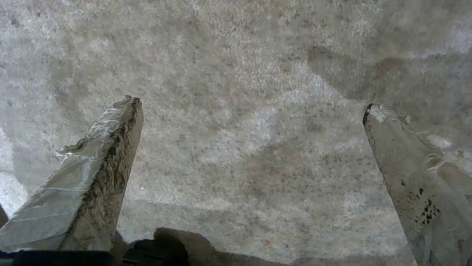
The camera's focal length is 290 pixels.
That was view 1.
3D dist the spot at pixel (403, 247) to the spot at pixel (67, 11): 41.7 cm
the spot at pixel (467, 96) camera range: 23.1 cm
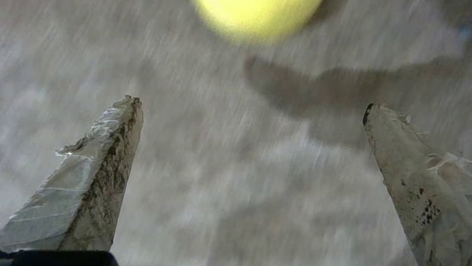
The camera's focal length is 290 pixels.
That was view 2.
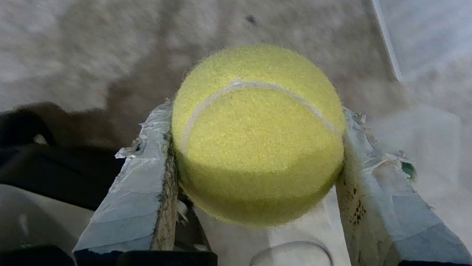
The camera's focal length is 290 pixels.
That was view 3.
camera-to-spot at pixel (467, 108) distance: 59.6 cm
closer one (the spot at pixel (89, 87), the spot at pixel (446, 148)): the spot at pixel (89, 87)
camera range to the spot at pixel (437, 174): 66.8 cm
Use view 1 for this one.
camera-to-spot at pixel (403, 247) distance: 31.3 cm
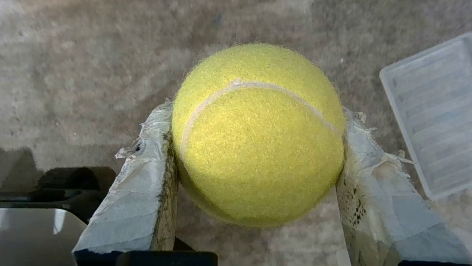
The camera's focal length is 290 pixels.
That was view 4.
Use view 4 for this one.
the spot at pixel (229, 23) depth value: 56.4 cm
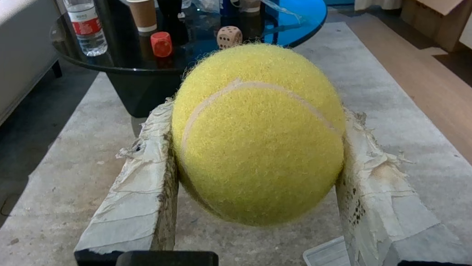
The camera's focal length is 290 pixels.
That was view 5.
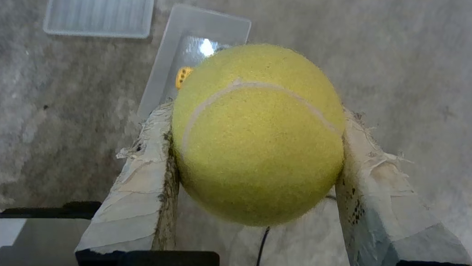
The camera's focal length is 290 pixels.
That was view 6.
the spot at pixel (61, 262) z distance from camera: 39.6 cm
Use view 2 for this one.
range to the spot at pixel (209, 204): 25.5 cm
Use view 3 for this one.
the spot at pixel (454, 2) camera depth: 50.0 cm
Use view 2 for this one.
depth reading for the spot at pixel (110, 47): 20.3 cm
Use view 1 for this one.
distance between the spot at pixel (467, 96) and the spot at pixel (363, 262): 20.7 cm
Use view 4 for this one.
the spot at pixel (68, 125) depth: 59.4 cm
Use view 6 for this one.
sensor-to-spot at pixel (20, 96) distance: 70.4 cm
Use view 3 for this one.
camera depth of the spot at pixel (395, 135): 60.9 cm
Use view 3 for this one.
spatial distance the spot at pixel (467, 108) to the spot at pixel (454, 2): 21.7 cm
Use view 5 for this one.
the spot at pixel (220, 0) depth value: 92.8 cm
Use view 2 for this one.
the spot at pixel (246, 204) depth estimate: 24.7 cm
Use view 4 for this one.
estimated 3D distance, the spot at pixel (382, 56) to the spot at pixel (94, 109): 57.1 cm
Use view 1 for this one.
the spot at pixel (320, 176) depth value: 29.9 cm
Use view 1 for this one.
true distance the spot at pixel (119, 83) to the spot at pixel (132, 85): 1.7 cm
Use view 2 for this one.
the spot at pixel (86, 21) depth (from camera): 19.7 cm
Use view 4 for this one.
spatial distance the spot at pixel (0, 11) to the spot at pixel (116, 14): 24.0 cm
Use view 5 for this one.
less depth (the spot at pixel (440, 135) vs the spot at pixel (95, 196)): the spot at pixel (95, 196)
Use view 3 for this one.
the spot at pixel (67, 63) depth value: 48.4 cm
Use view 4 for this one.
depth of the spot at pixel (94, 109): 58.9 cm
